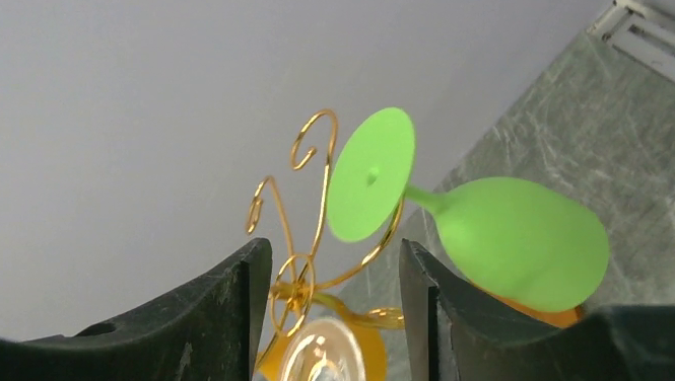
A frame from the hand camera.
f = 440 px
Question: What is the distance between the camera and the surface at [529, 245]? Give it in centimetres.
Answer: 25.1

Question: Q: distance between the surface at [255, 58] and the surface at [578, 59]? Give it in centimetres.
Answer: 39.9

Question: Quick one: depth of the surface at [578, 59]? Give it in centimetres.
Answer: 54.4

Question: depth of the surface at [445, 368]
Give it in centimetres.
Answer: 7.5

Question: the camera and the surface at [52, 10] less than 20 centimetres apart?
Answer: No.

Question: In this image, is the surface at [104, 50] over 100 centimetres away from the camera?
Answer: No.

